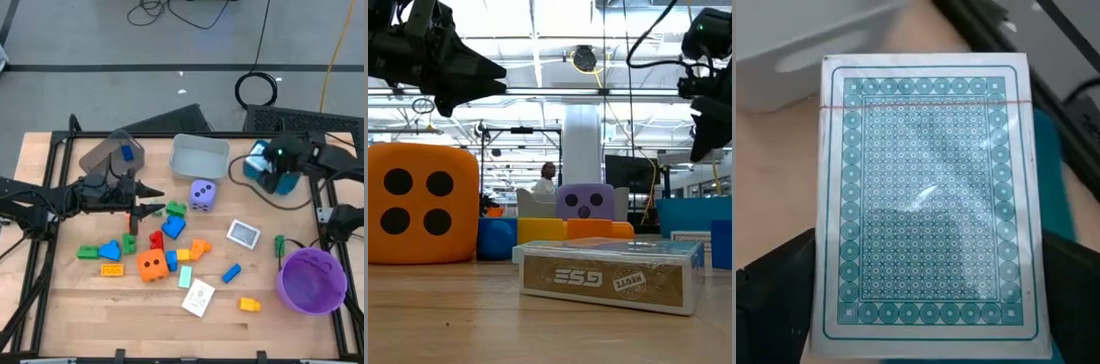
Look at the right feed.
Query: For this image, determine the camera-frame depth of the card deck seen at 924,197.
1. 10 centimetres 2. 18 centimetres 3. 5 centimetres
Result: 1
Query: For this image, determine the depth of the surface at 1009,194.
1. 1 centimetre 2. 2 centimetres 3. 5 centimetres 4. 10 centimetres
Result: 4
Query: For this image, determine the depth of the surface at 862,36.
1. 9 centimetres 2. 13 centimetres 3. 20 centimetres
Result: 3
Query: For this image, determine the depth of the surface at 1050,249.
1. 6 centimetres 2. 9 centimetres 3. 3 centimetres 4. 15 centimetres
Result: 2
